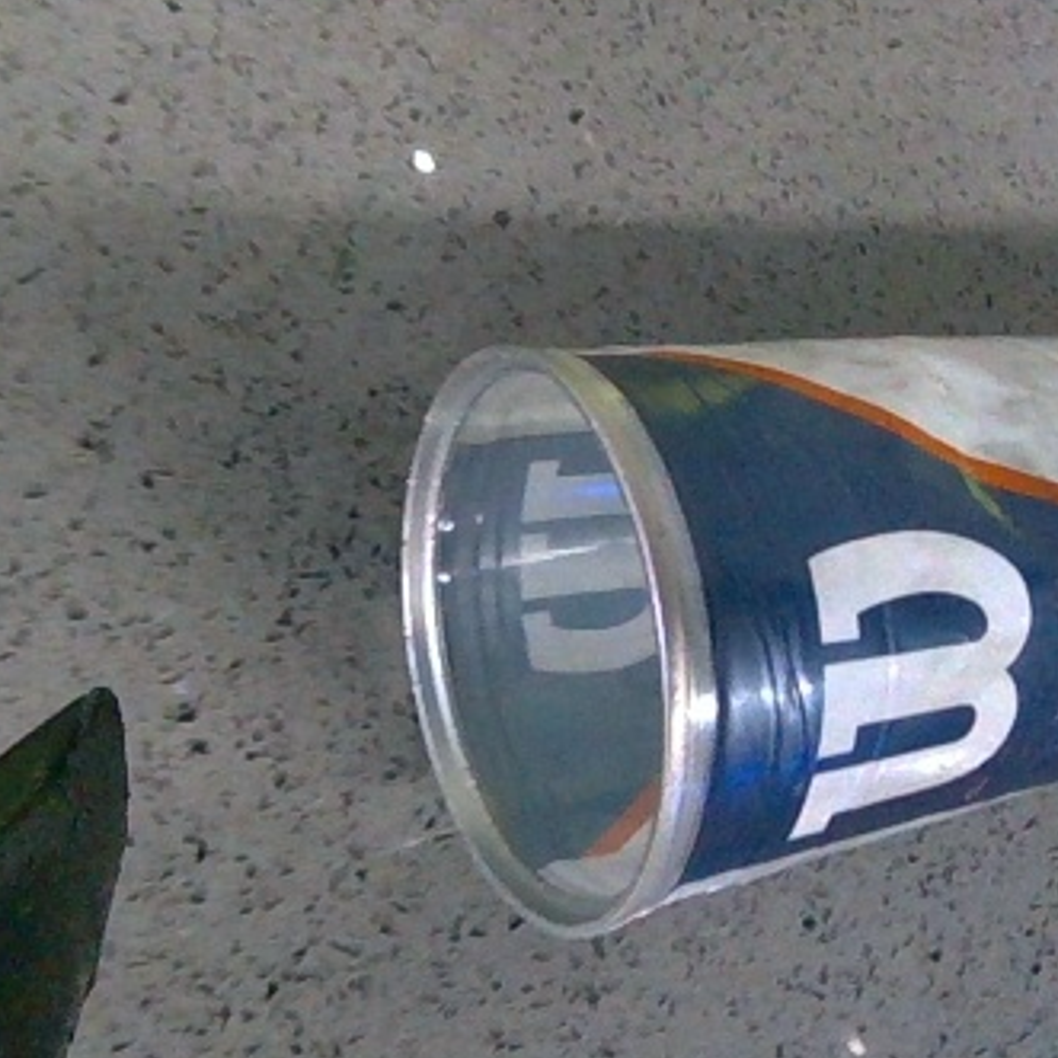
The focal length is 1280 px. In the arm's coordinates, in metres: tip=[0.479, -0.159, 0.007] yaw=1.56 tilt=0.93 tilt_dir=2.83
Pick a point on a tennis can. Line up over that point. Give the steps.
Tennis can: pixel (759, 608)
Going straight down, the gripper lands at: (326, 828)
Error right in the picture: about 0.027 m
Error up in the picture: about 0.019 m
Picture right, in the arm's axes = (cos(yaw), sin(yaw)) = (cos(1.56), sin(1.56)) = (0.011, 1.000)
Picture up, in the arm's axes = (-sin(yaw), cos(yaw)) = (-1.000, 0.011)
Move = error right * picture right + error up * picture up = 0.027 * (0.011, 1.000) + 0.019 * (-1.000, 0.011) = (-0.019, 0.027) m
Target = tip + move = (0.479, -0.159) + (-0.019, 0.027) = (0.460, -0.132) m
Length of the move = sqrt((-0.019)^2 + 0.027^2) = 0.033 m
Already lined up (within 0.02 m)? 0.033 >= 0.02, so no
